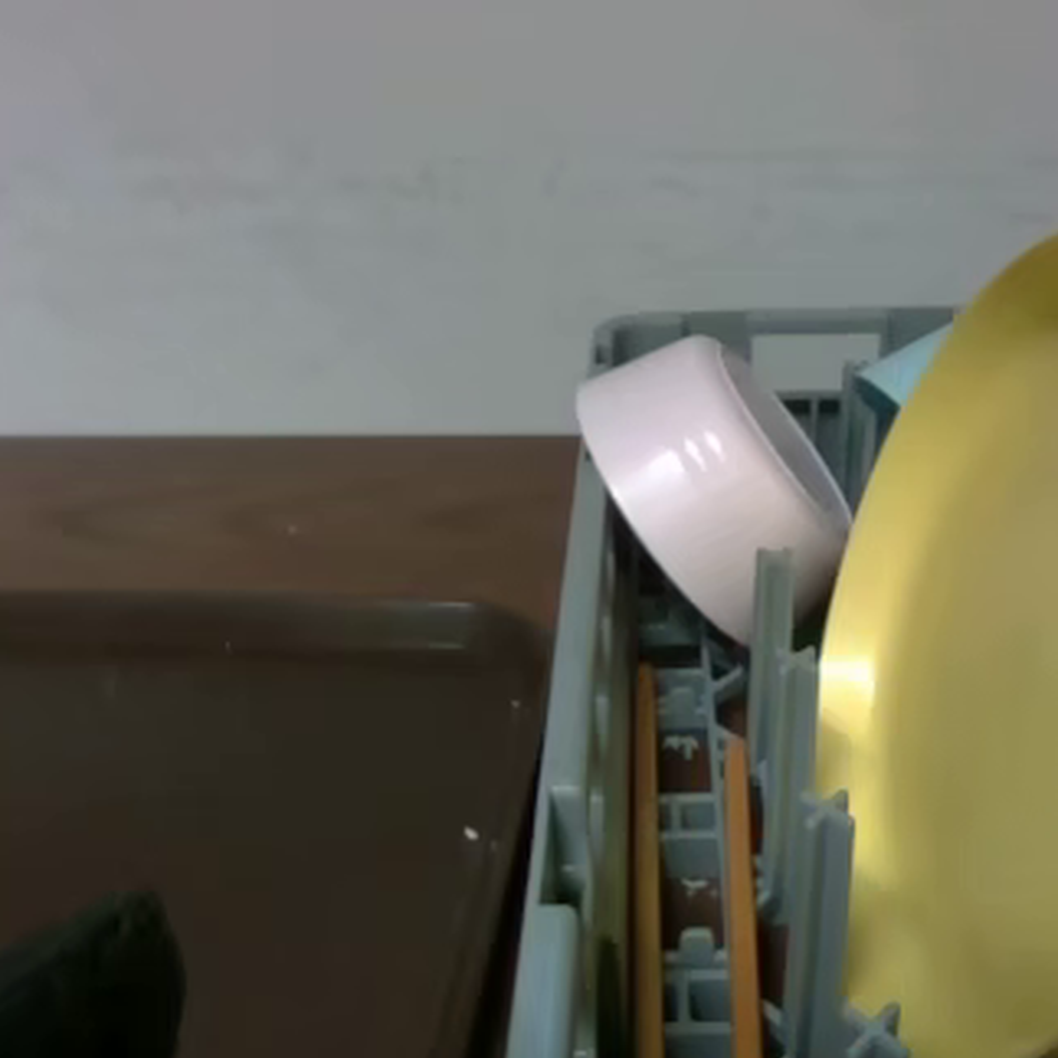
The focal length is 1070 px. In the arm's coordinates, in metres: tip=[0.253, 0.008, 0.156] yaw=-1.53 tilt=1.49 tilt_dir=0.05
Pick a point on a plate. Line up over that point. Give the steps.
Plate: at (1053, 656)
Going straight down, the gripper lands: below the picture
Gap right in the picture ≈ 0.085 m
Gap up in the picture ≈ 0.150 m
Picture right, in the arm's axes = (cos(yaw), sin(yaw)) = (cos(-1.53), sin(-1.53)) = (0.041, -0.999)
Picture up, in the arm's axes = (-sin(yaw), cos(yaw)) = (0.999, 0.041)
Move = gap right × picture right + gap up × picture up = 0.085 × (0.041, -0.999) + 0.150 × (0.999, 0.041) = (0.153, -0.079) m
New position = tip + move = (0.253, 0.008) + (0.153, -0.079) = (0.406, -0.071) m
Length of the move = √(0.153² + (-0.079)²) = 0.172 m
Lined up to begin with (within 0.02 m)? 0.172 ≥ 0.02, so no
